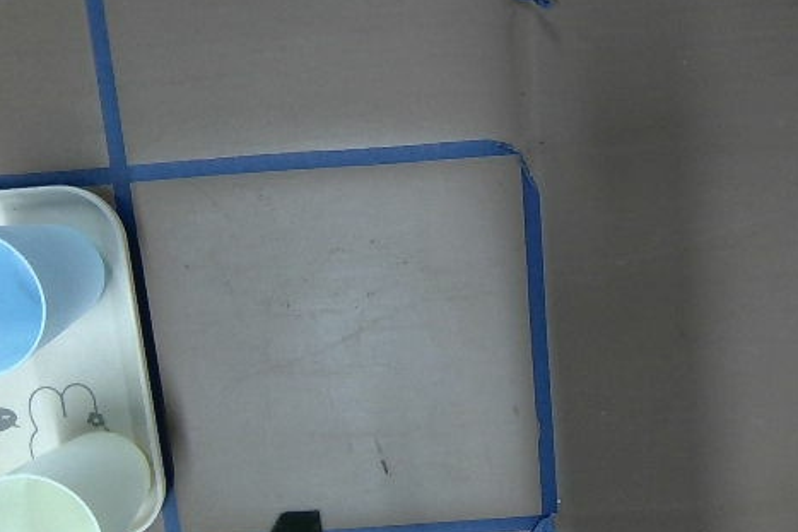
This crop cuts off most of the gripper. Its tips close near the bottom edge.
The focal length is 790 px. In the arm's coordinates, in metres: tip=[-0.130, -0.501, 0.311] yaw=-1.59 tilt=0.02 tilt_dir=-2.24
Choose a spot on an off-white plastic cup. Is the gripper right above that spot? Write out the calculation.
Off-white plastic cup: pixel (45, 527)
Spot straight below the gripper: (526, 270)
Error right in the image ≈ -0.289 m
Error up in the image ≈ -0.146 m
Image right, in the arm's axes = (cos(yaw), sin(yaw)) = (cos(-1.59), sin(-1.59)) = (-0.019, -1.000)
Image up, in the arm's axes = (-sin(yaw), cos(yaw)) = (1.000, -0.019)
Move = error right · image right + error up · image up = -0.289 · (-0.019, -1.000) + (-0.146) · (1.000, -0.019) = (-0.141, 0.292) m
Goal = tip + move = (-0.130, -0.501) + (-0.141, 0.292) = (-0.271, -0.209) m
Distance to move = √((-0.141)² + 0.292²) = 0.324 m
Lined up (within 0.02 m)? 0.324 ≥ 0.02, so no
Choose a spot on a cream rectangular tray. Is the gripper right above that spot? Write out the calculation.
Cream rectangular tray: pixel (82, 384)
Spot straight below the gripper: (526, 270)
Error right in the image ≈ -0.272 m
Error up in the image ≈ -0.064 m
Image right, in the arm's axes = (cos(yaw), sin(yaw)) = (cos(-1.59), sin(-1.59)) = (-0.019, -1.000)
Image up, in the arm's axes = (-sin(yaw), cos(yaw)) = (1.000, -0.019)
Move = error right · image right + error up · image up = -0.272 · (-0.019, -1.000) + (-0.064) · (1.000, -0.019) = (-0.059, 0.273) m
Goal = tip + move = (-0.130, -0.501) + (-0.059, 0.273) = (-0.189, -0.228) m
Distance to move = √((-0.059)² + 0.273²) = 0.279 m
Lined up (within 0.02 m)? 0.279 ≥ 0.02, so no
